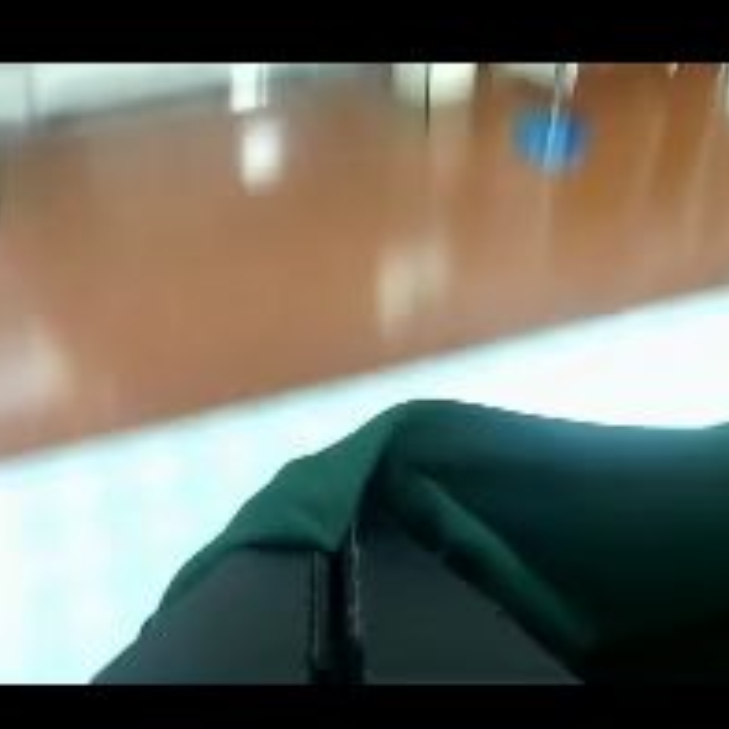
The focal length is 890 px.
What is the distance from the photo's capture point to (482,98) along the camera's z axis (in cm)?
122.4

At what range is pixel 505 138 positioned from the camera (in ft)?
3.796

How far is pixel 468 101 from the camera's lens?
1220 millimetres

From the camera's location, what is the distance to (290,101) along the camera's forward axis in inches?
48.61

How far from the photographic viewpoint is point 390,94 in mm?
1237
